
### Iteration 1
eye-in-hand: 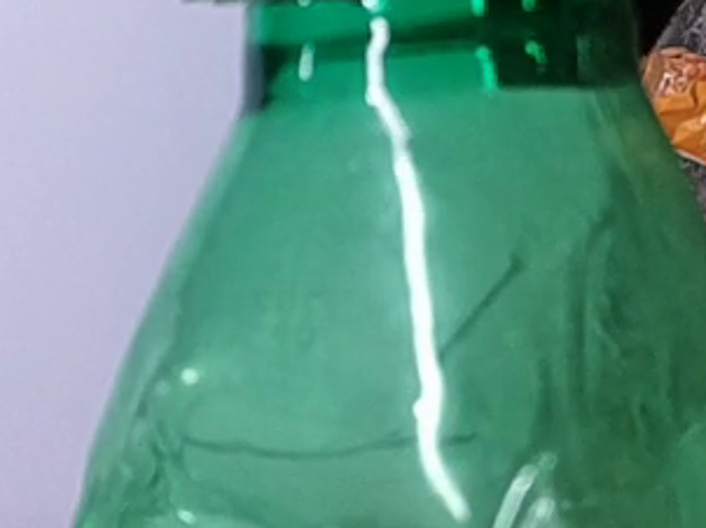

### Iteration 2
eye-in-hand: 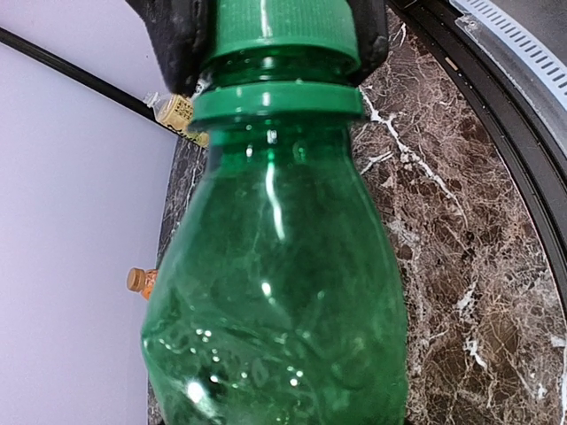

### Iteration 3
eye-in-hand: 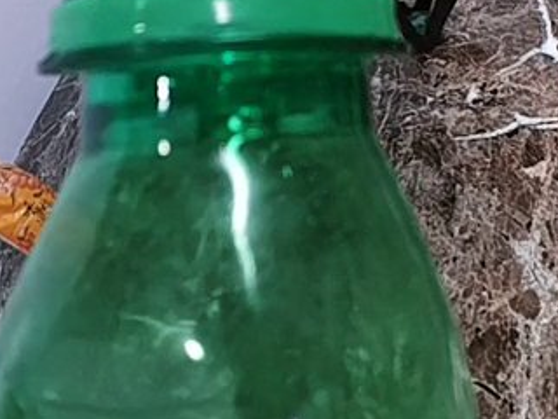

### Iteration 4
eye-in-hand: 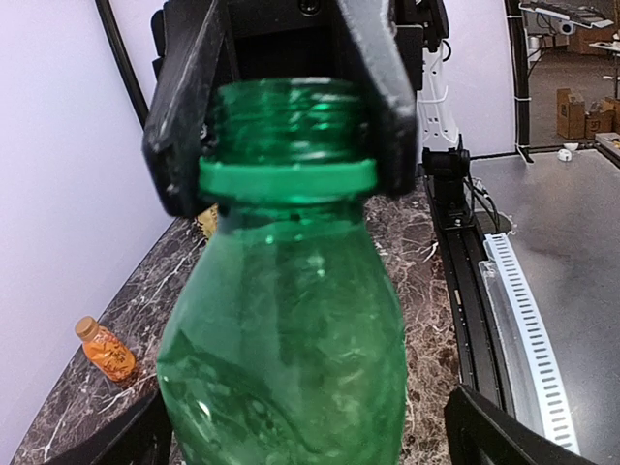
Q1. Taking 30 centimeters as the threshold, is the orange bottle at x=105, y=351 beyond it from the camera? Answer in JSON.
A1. {"answer": true}

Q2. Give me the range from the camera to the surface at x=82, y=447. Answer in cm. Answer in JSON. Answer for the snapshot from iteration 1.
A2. {"answer_cm": 58.0}

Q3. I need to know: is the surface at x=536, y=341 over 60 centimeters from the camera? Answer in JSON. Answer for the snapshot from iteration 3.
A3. {"answer": false}

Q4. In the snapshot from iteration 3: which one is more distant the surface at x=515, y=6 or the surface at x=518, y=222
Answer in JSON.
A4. {"answer": "surface at x=515, y=6"}

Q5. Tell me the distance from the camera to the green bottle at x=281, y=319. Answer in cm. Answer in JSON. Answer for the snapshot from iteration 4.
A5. {"answer_cm": 6.1}

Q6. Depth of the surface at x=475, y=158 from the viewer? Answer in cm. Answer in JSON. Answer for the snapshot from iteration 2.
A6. {"answer_cm": 25.4}

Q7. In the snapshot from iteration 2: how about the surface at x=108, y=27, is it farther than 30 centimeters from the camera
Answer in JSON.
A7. {"answer": true}

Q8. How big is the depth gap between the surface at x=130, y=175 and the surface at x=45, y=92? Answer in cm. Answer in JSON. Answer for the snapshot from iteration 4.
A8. {"answer_cm": 28.2}

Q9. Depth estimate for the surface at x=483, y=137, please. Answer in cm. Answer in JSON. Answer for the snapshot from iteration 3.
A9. {"answer_cm": 36.2}

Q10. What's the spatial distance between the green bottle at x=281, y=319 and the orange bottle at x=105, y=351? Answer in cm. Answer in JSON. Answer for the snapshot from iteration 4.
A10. {"answer_cm": 51.8}

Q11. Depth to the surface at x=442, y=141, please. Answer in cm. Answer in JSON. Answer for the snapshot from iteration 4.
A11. {"answer_cm": 52.0}

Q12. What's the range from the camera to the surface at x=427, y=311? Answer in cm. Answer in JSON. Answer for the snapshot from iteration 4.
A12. {"answer_cm": 44.3}

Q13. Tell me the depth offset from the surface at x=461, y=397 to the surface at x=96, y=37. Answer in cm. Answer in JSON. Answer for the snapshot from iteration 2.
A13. {"answer_cm": 47.5}

